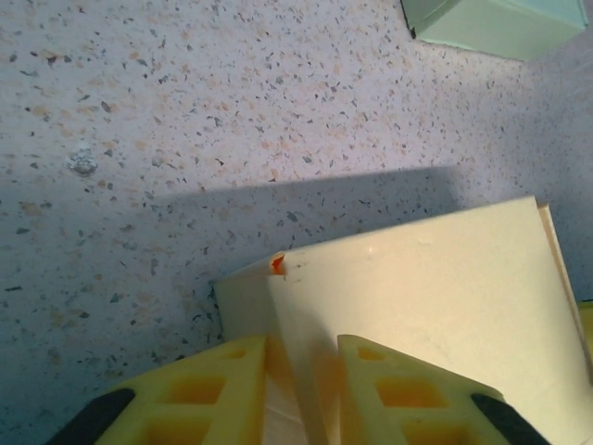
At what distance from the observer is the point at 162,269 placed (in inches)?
4.42

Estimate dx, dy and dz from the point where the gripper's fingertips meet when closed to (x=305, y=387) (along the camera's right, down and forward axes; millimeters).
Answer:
(1, 4, -9)

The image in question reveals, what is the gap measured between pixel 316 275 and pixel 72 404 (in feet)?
0.238

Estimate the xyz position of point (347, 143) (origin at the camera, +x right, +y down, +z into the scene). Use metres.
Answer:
(0.024, -0.036, 0.165)

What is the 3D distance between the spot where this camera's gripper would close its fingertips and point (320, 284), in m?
0.019

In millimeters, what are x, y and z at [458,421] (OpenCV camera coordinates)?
(25, 31, 56)

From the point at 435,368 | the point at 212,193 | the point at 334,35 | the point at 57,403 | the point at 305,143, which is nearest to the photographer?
the point at 435,368

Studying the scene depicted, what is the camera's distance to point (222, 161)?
0.427ft

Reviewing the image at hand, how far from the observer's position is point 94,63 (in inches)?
4.42

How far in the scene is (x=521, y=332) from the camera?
5.48 inches

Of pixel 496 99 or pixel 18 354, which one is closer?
pixel 18 354

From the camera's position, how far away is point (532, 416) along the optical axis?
133 mm

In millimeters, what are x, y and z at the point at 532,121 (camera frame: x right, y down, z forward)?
(182, -77, 276)

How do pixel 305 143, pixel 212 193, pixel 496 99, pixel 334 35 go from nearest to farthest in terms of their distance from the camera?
pixel 212 193 → pixel 305 143 → pixel 334 35 → pixel 496 99

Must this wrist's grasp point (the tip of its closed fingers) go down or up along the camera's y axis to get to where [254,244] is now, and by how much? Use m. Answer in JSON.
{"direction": "up", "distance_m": 0.026}

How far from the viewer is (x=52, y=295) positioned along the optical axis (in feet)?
0.314

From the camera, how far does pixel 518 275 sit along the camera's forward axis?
14.5 cm

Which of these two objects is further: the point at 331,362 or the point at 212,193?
the point at 212,193

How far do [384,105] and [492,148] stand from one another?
99mm

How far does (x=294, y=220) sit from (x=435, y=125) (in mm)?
116

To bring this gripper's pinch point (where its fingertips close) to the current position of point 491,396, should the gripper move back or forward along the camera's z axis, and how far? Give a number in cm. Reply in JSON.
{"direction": "back", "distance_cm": 3.1}

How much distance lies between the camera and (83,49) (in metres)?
0.111

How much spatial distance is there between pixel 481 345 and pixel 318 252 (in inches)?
2.94

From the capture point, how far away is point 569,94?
0.329 m

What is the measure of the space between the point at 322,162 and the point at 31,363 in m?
0.119

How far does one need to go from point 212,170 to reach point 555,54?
36.1 cm

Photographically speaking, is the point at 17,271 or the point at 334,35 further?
the point at 334,35
